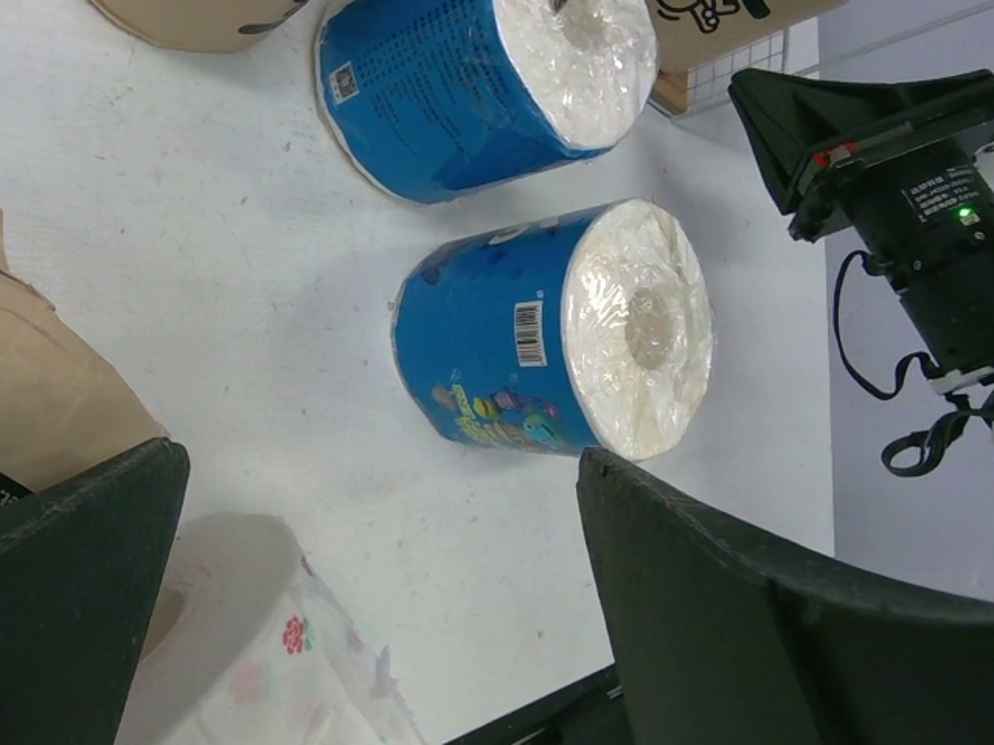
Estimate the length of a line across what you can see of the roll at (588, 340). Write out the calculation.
Real size ≈ 14.5 cm
Endpoints: (406, 384), (711, 311)
Apparent size = √((711 − 406)² + (384 − 311)²) = 314 px
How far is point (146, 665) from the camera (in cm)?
17.2
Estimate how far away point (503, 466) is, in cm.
37.3
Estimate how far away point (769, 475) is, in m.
0.589
